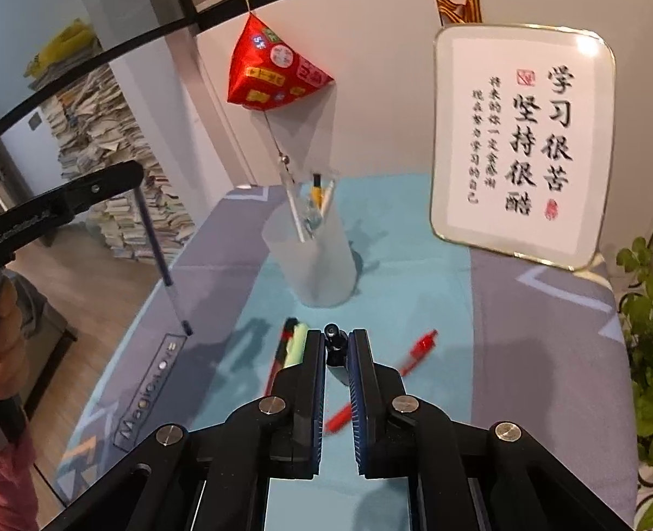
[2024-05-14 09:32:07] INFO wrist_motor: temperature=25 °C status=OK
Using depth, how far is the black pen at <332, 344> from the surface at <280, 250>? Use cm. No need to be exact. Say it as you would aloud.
nineteen centimetres

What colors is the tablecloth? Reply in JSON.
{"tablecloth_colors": ["light blue", "grayish purple"]}

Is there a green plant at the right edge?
Yes, a green plant is visible at the right edge.

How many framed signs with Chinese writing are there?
There is one framed sign with Chinese writing.

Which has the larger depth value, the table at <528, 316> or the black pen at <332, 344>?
the table

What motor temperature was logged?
25 °C

